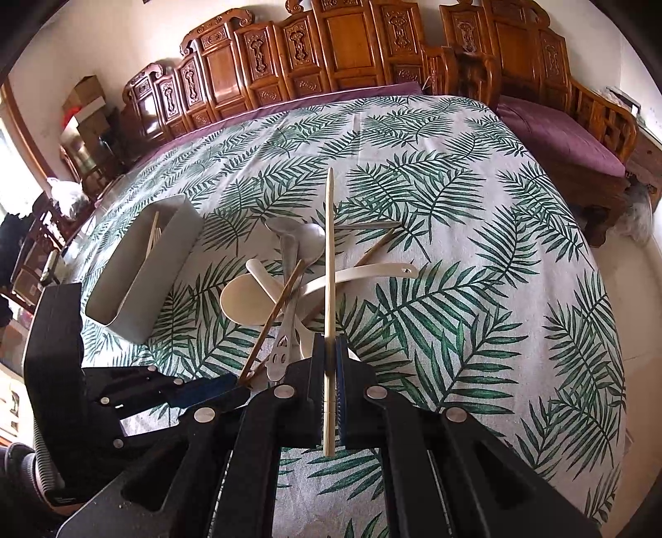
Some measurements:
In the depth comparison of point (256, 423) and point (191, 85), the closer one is point (256, 423).
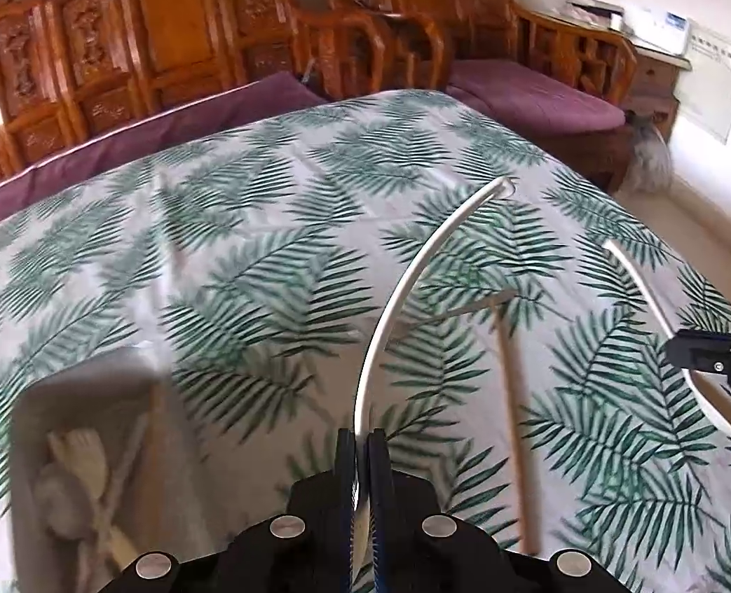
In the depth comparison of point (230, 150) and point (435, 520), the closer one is point (435, 520).
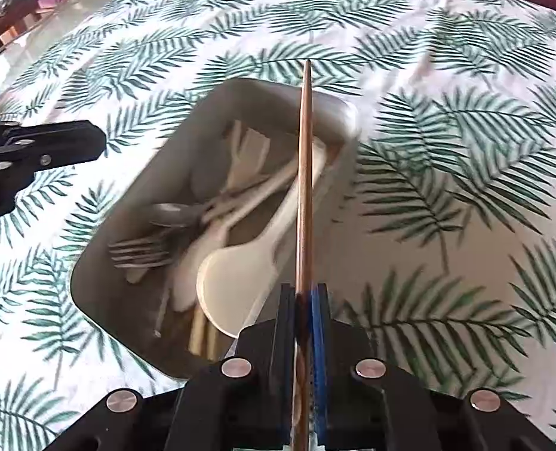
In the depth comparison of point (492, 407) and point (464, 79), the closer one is point (492, 407).
